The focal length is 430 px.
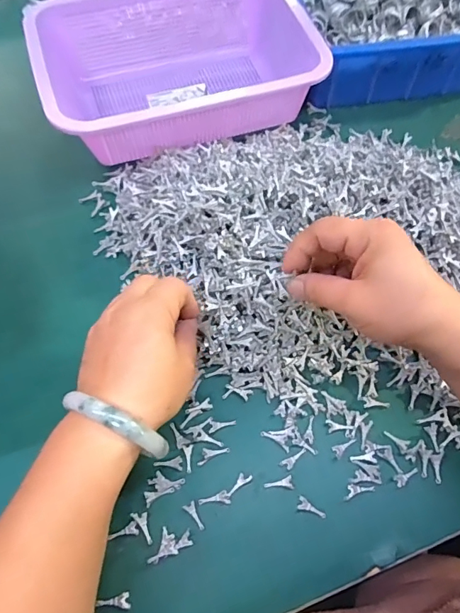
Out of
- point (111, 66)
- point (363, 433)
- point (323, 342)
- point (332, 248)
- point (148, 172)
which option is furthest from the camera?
point (111, 66)

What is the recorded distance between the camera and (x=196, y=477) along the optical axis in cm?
30.8

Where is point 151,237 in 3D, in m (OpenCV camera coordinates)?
(-0.066, -0.058, 0.376)

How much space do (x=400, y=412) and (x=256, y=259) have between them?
0.167 meters

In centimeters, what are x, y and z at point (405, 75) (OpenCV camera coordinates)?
(19.0, -24.9, 46.5)

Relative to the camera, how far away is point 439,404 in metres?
0.325

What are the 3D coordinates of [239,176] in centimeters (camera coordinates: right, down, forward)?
(0.9, -10.9, 36.9)

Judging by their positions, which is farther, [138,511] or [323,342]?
[323,342]

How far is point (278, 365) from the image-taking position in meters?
0.338

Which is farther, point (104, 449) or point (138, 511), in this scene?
point (138, 511)

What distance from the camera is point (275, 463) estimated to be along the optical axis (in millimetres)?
309

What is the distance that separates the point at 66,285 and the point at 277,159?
0.215 metres

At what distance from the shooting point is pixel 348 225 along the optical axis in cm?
26.3

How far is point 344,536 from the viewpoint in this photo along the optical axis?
286 mm

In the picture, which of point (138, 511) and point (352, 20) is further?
point (352, 20)

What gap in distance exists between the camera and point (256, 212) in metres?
0.361

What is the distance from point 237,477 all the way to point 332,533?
7.6 centimetres

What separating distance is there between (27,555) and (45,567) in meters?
0.011

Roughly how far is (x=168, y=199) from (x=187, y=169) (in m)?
0.043

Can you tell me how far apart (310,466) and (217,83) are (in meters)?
0.435

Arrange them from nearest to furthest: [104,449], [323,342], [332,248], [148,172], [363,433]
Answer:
[104,449] < [332,248] < [363,433] < [323,342] < [148,172]

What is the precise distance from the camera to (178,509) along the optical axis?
297mm

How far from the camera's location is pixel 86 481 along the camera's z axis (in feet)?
0.747
